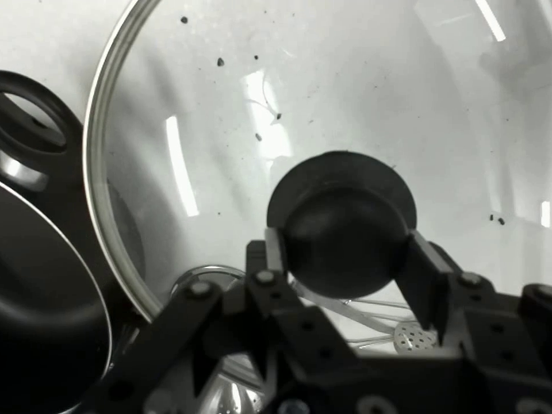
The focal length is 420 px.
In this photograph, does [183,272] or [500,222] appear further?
[183,272]

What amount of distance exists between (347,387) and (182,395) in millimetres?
38

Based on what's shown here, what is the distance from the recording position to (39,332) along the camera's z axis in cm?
42.6

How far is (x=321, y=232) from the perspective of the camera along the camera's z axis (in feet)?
0.541

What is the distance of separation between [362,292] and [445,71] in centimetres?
21.3

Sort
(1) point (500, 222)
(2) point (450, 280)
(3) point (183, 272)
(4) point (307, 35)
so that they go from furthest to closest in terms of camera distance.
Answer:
(3) point (183, 272)
(1) point (500, 222)
(4) point (307, 35)
(2) point (450, 280)

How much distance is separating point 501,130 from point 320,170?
20.6 centimetres

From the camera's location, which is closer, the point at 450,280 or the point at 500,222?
the point at 450,280

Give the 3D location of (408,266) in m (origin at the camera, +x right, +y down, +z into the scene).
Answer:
(0.049, 0.022, 0.157)

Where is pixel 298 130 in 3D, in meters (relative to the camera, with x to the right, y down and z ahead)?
(0.018, -0.061, 0.339)

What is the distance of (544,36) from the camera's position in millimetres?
283

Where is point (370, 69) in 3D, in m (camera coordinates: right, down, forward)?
(0.069, -0.102, 0.315)

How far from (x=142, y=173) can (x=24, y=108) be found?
0.366ft

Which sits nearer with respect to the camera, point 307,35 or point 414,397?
point 414,397

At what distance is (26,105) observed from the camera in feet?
0.888

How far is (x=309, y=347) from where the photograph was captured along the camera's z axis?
0.090 metres

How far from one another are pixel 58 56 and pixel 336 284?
0.963 ft

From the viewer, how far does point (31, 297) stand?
0.426 m

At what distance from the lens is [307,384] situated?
0.083m

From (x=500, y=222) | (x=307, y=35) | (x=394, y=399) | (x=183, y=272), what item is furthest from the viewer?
(x=183, y=272)

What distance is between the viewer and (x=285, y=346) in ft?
0.311

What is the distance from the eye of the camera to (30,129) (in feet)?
0.797

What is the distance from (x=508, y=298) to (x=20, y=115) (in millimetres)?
261
